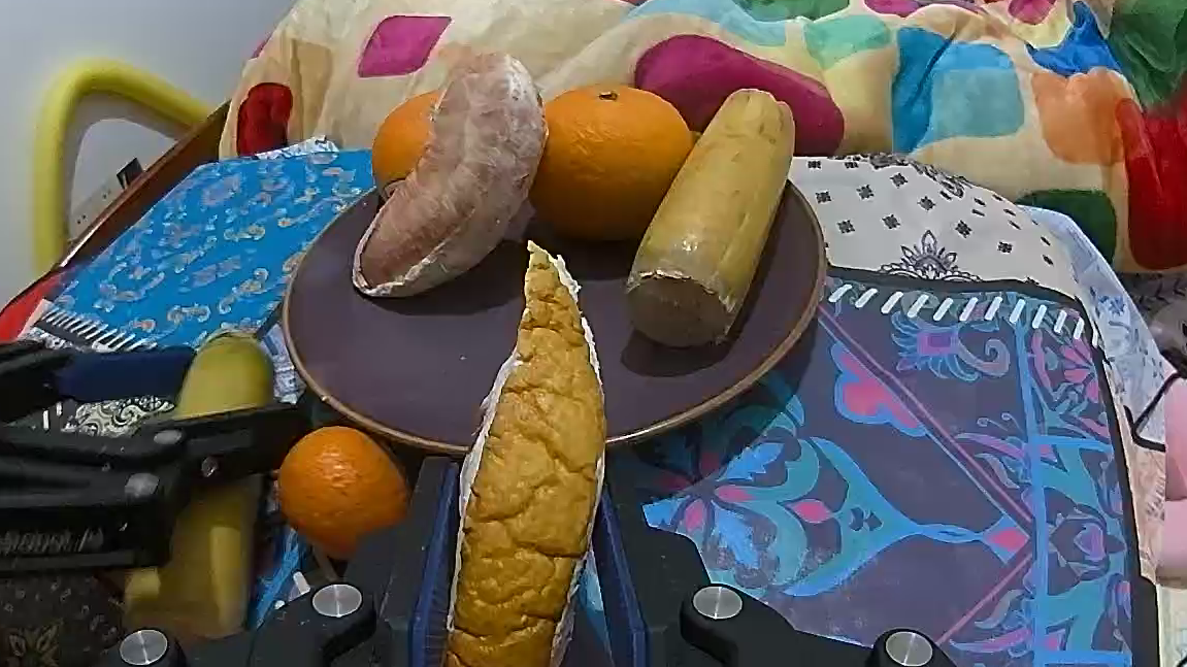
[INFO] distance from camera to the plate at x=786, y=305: 19 cm.
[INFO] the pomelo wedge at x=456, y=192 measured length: 9 cm.
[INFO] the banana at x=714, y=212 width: 3 cm.
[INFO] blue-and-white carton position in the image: No blue-and-white carton in this image.
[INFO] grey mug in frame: No.
